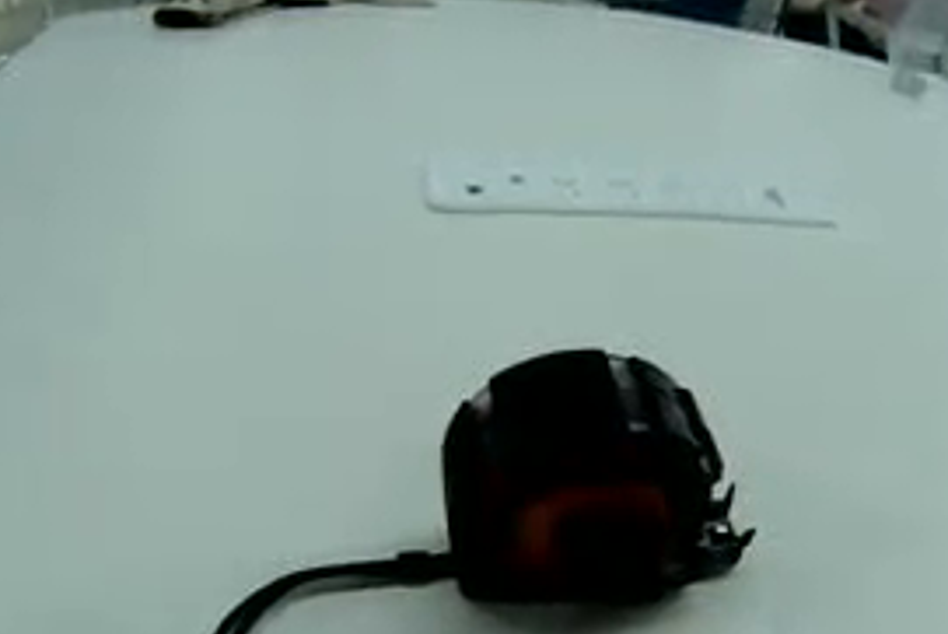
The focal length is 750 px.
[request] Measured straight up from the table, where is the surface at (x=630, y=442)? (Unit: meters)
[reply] It's 0.081 metres up.
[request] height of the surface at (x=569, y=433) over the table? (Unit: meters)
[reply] It's 0.081 metres up.
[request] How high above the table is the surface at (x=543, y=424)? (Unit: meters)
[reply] Its height is 0.079 metres.
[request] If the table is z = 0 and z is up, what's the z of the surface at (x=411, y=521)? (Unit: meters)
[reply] It's 0.000 metres up.
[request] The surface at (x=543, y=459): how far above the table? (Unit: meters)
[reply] Its height is 0.074 metres.
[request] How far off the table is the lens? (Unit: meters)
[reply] The camera is at 0.226 metres.
